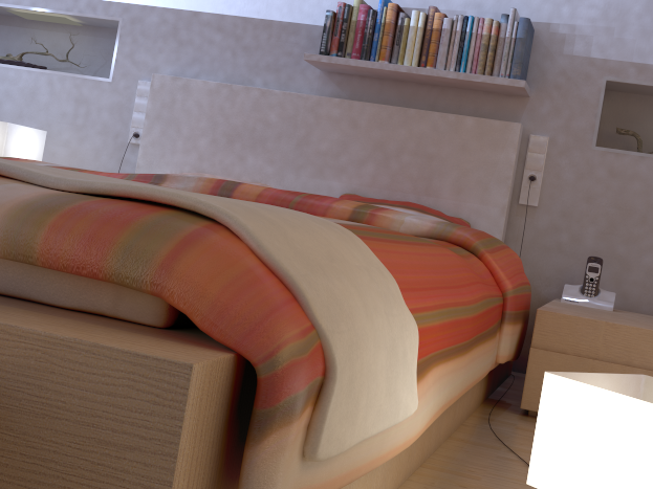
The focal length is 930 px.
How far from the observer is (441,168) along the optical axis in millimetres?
3741

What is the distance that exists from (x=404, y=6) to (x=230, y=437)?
127 inches

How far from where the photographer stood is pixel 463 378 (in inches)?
78.5

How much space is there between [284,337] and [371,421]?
330 mm

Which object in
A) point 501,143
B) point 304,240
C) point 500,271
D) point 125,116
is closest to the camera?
point 304,240

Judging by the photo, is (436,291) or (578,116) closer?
(436,291)

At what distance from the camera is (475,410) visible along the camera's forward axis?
277 centimetres

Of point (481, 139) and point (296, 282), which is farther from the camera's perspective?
point (481, 139)

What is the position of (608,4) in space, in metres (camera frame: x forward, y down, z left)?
(3.65, -0.97, -1.14)

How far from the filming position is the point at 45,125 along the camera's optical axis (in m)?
4.43

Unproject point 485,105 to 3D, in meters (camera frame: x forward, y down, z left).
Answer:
(3.79, -0.58, -0.66)

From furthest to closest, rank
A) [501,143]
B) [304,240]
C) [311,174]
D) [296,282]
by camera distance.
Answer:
[311,174]
[501,143]
[304,240]
[296,282]

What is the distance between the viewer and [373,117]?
12.6ft

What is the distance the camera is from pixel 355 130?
3858 mm

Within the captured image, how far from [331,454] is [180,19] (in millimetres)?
3467

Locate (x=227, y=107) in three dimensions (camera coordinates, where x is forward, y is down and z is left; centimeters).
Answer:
(404, -59, 42)

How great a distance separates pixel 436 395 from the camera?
1686 mm

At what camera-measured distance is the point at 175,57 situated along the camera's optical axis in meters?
4.23

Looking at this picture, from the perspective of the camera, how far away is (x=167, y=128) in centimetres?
412

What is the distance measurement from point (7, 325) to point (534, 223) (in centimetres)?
304

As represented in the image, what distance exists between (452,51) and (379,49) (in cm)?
30

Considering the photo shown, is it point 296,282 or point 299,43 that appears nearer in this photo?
point 296,282

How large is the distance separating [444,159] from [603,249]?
729 millimetres
